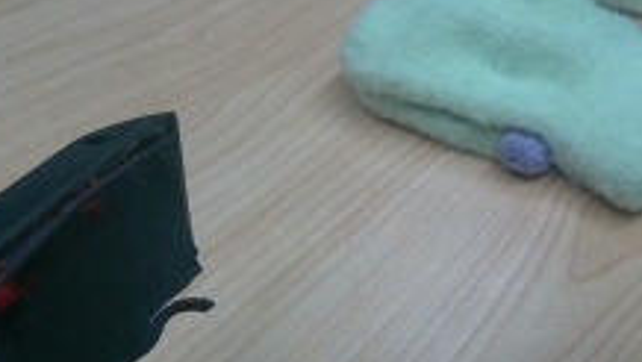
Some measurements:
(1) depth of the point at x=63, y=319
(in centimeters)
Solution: about 7.5 cm
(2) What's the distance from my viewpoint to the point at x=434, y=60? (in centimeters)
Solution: about 18.6 cm
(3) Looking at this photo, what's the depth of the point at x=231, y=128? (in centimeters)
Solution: about 21.4 cm
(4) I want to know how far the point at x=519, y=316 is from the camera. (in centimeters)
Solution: about 14.4 cm
